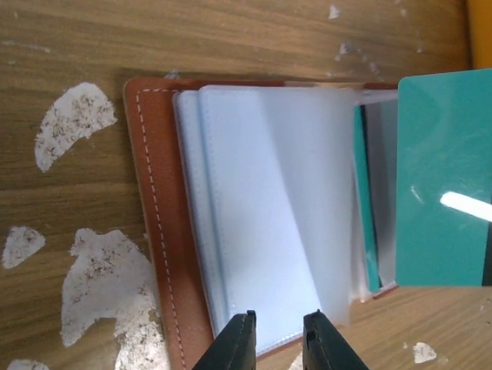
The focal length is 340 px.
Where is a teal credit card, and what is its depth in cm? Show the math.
Location: (466, 122)
Opposite edges: (474, 285), (477, 71)
Span in the image = √((477 - 474)² + (285 - 71)²) = 214 px
Physical span ≈ 8.3 cm
Depth = focal length × physical span / span in the image = 340 × 8.3 / 214 = 13.2 cm
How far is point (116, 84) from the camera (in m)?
0.099
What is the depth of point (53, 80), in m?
0.090
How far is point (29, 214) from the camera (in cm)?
8.9
